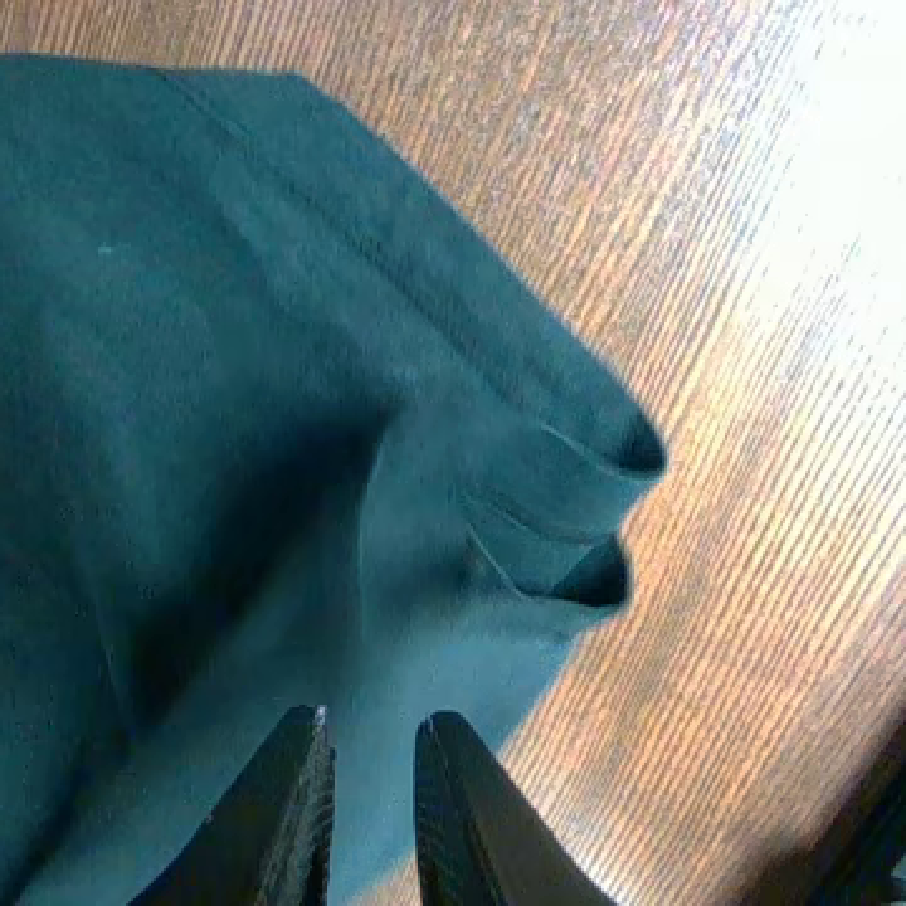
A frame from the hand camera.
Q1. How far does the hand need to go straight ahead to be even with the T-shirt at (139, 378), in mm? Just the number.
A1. 157

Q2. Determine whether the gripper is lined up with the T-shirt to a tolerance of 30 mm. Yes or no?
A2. no

